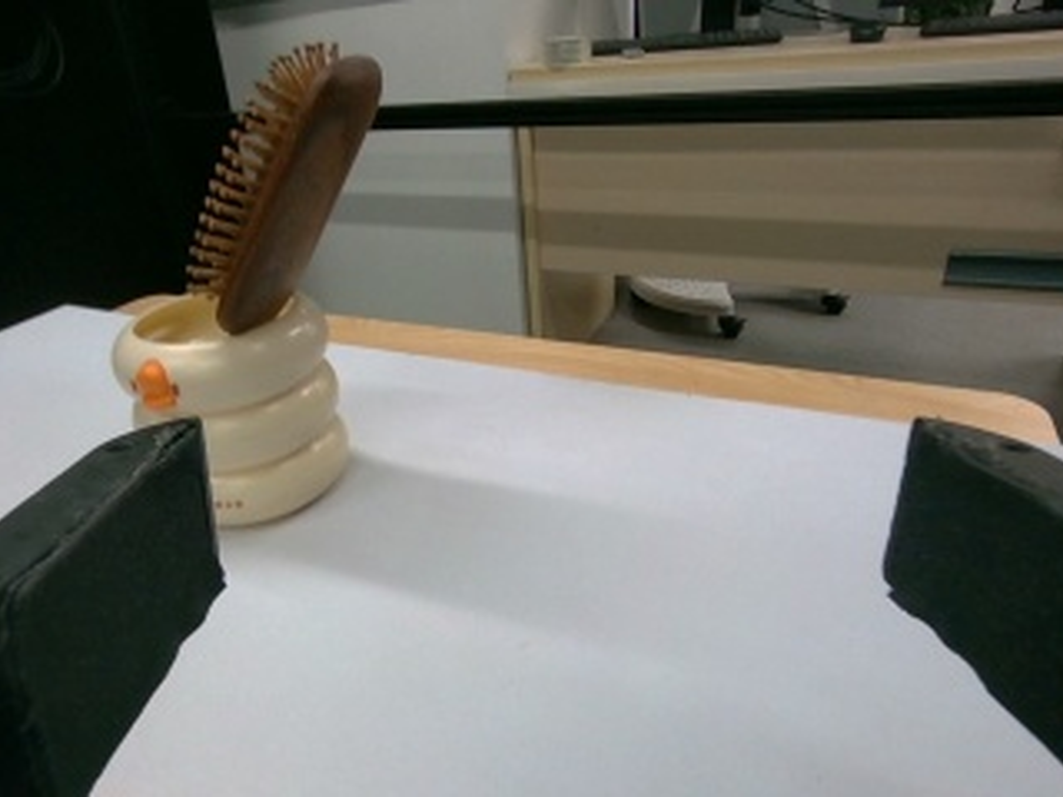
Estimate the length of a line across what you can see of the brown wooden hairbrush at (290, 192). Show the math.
True size ≈ 4.6 cm
Edge pixels: (224, 162), (330, 210)
Size in pixels = √((330 - 224)² + (210 - 162)²) = 116 px
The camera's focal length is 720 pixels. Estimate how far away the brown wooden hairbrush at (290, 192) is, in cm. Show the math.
Distance = focal length × true size / size in pixels = 720 × 4.6 / 116 = 28.6 cm
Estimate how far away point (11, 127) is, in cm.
138.9
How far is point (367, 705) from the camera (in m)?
0.260
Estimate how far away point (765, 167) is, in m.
1.310
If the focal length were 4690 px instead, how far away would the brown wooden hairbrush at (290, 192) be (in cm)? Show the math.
Distance = focal length × true size / size in pixels = 4690 × 4.6 / 116 = 186.0 cm
